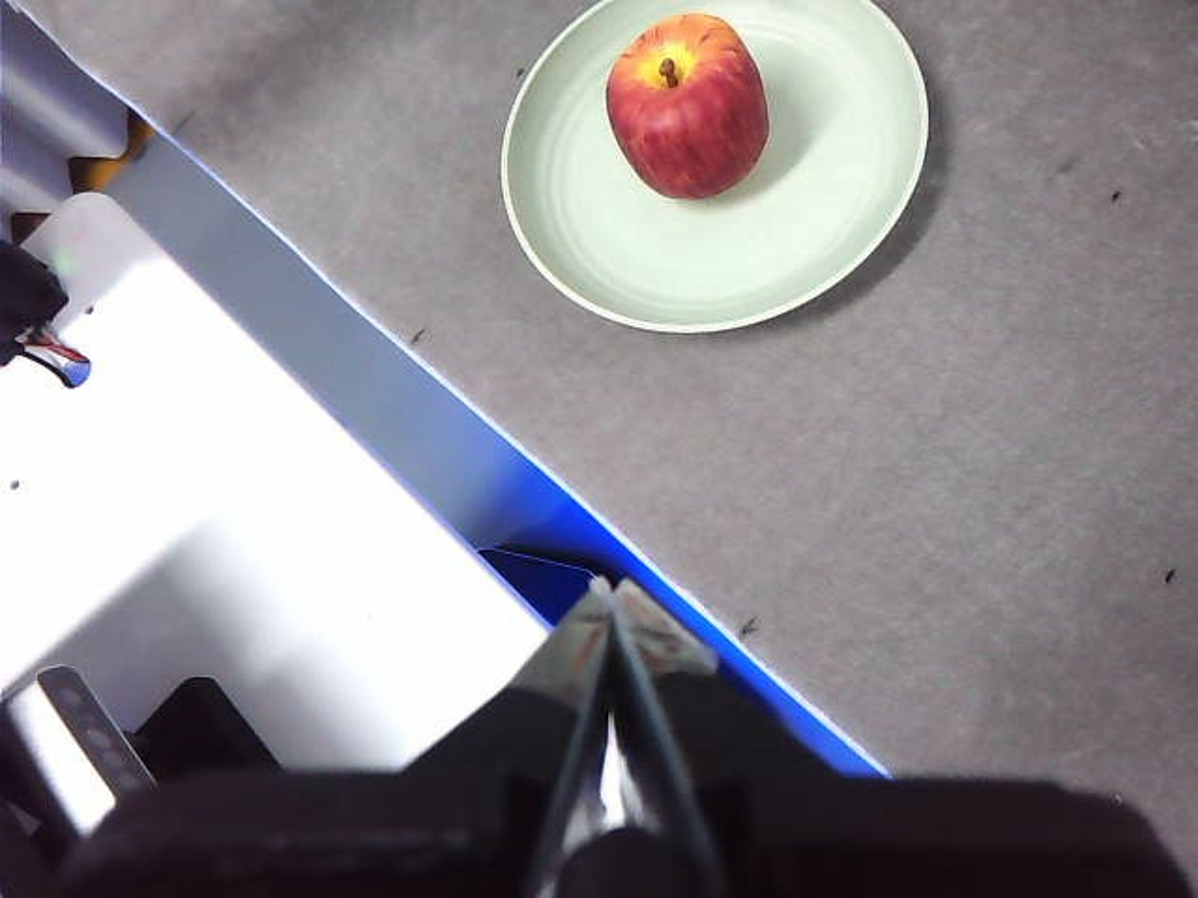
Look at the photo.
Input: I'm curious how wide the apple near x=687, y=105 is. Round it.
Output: 7 centimeters.
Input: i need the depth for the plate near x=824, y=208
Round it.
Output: 40 centimeters.
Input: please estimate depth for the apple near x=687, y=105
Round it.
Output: 36 centimeters.
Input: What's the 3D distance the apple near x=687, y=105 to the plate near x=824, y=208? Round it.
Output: 8 centimeters.
